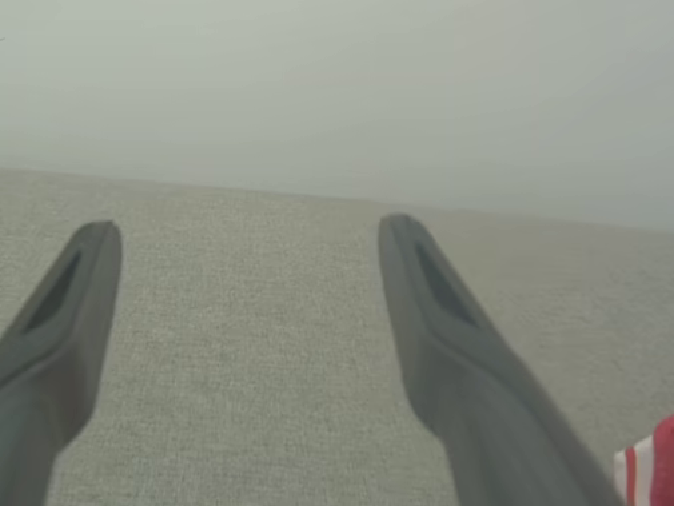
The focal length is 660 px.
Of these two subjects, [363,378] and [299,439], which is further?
[363,378]

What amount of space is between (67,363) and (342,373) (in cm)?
25.4

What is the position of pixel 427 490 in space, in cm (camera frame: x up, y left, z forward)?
(-9.5, -3.6, 27.8)

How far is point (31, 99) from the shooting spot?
25.59 inches

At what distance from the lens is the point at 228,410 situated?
0.962 ft

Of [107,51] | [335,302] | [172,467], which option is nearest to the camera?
[172,467]

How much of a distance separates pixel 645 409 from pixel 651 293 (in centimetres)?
12.6

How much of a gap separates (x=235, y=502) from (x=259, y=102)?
48.3 cm

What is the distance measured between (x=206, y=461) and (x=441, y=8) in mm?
509

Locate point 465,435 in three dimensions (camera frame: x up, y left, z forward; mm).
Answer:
(-20, -14, 76)

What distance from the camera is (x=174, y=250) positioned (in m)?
0.40

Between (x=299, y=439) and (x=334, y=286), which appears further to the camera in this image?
(x=334, y=286)

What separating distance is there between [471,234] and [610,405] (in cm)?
17.5

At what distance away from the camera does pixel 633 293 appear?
43.8 cm

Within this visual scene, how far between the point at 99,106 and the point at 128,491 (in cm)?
50.5

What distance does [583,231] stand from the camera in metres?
0.52

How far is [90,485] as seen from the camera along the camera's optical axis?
0.25m

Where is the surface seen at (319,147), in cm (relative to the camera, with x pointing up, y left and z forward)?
(11.4, 1.8, 69.6)

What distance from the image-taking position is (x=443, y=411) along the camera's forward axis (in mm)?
82

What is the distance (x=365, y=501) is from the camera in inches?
10.56

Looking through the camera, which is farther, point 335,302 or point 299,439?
point 335,302

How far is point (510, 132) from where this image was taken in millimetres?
703

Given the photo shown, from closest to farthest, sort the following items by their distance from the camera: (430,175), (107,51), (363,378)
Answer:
(363,378) → (107,51) → (430,175)
